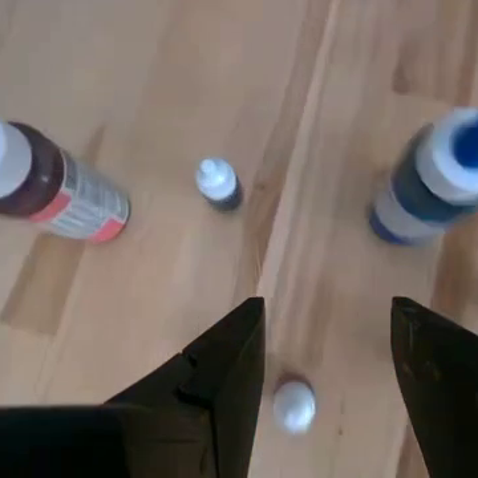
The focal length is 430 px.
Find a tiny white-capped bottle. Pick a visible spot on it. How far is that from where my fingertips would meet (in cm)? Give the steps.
Where the fingertips would meet: pixel (333, 312), depth ≈ 10.9 cm
Tiny white-capped bottle: pixel (294, 404), depth ≈ 17.9 cm
Forward = object depth - fingertip depth = 17.9 - 10.9 = 7.0 cm
Right of the fingertips ≈ -0.9 cm
Down from the fingertips ≈ 5.1 cm
Total distance = √(forward² + right² + down²) = √(7.0² + (-0.9)² + 5.1²) = 8.7 cm
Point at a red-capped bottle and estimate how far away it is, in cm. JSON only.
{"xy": [5, 167], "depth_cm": 13.6}
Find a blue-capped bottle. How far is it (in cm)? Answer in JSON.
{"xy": [442, 173], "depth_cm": 13.3}
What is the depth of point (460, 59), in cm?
23.8
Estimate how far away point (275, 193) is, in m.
0.227
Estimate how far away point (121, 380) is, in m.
0.215
